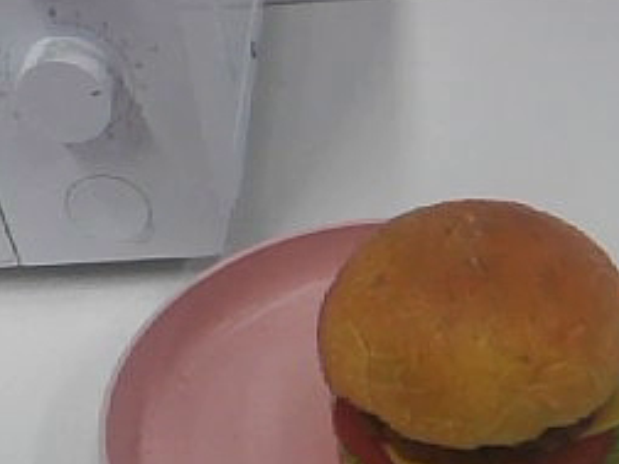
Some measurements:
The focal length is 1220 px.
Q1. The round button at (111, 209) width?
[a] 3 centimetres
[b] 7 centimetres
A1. [a] 3 centimetres

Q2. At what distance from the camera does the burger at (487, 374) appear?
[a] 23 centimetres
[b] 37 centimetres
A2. [b] 37 centimetres

